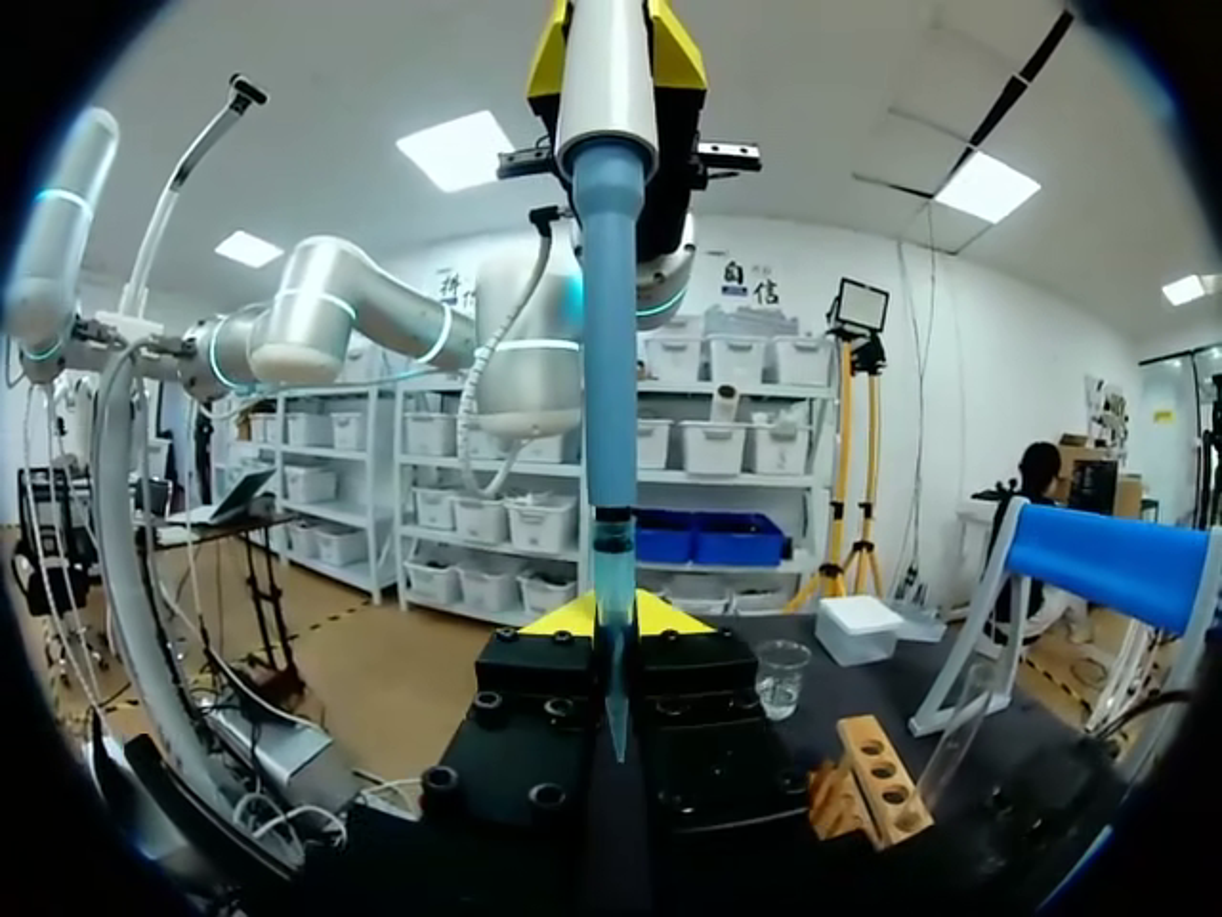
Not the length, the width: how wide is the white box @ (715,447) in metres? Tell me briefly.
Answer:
Width-wise, the white box @ (715,447) comes in at 0.27 meters.
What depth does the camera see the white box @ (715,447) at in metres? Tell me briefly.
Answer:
The white box @ (715,447) appears at a camera distance of 1.74 meters.
